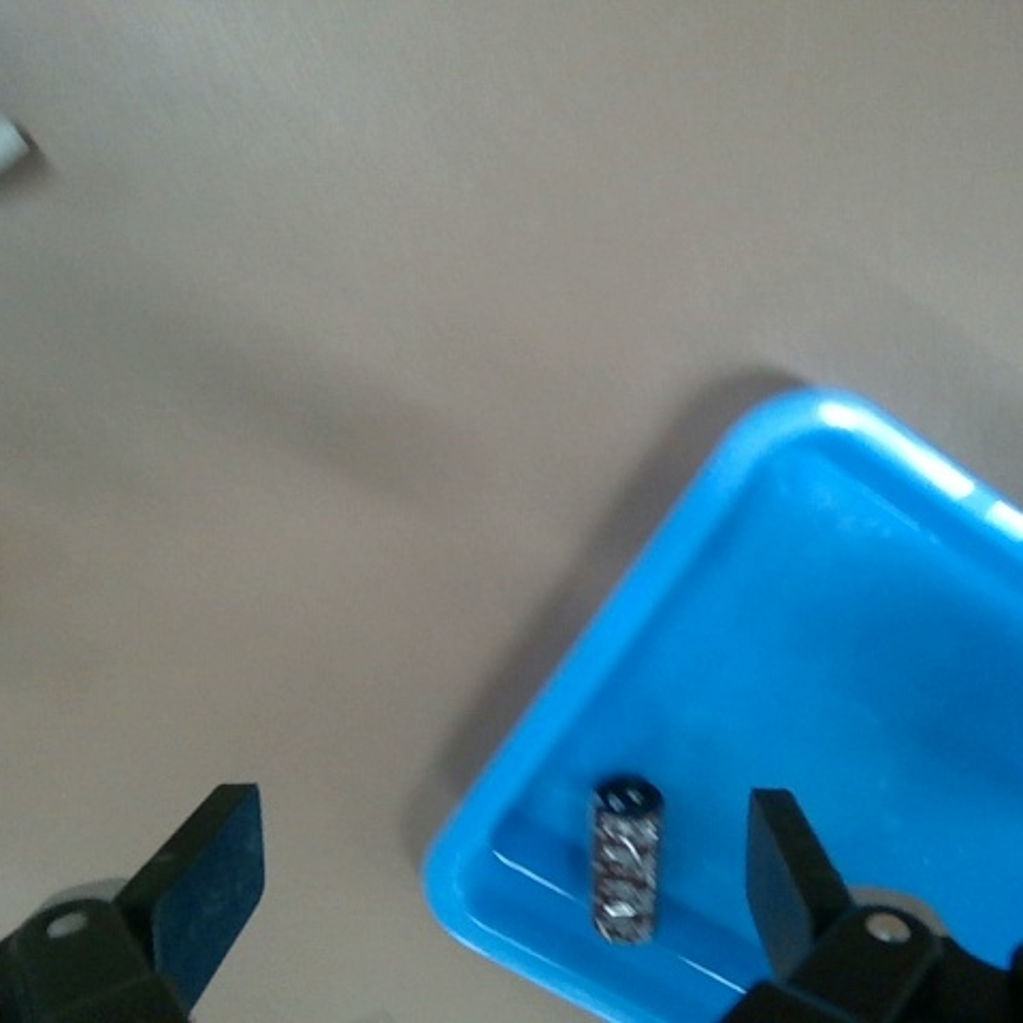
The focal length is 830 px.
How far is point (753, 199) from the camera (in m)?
0.288
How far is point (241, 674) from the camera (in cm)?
33.6
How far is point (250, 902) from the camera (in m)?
0.146
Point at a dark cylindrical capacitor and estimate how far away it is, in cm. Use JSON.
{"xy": [627, 804], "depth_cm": 32.8}
